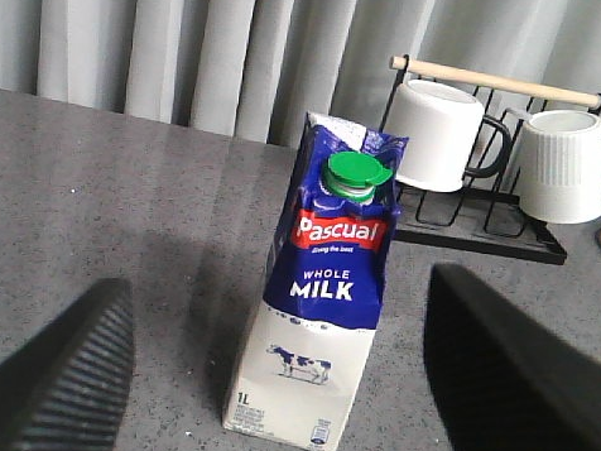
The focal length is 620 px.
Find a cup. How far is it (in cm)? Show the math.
Location: (562, 152)
Edges: (574, 222), (578, 111)
Apparent size = sqrt((578 - 574)**2 + (222 - 111)**2) = 111 px
True size ~ 11.4 cm
Depth = focal length * true size / apparent size = 620 * 11.4 / 111 = 63.7 cm
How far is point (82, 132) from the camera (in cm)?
71.2
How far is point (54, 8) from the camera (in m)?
0.718
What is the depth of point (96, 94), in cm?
78.9
